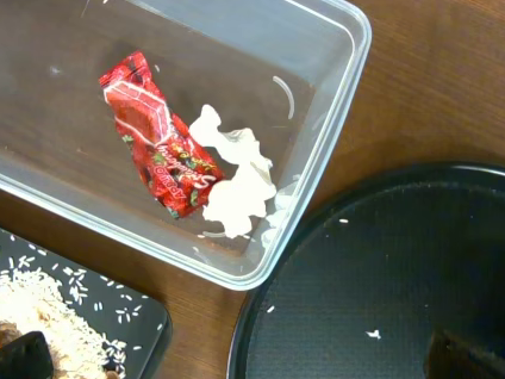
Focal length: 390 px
width of the red foil wrapper at pixel [178, 169] in scene (centimeters) ... 5
approx. length of the red foil wrapper at pixel [178, 169] (centimeters) ... 13
the shallow black tray at pixel [456, 248] depth (centimeters) ... 33
the red foil wrapper at pixel [178, 169] distance from lens (centimeters) ... 31
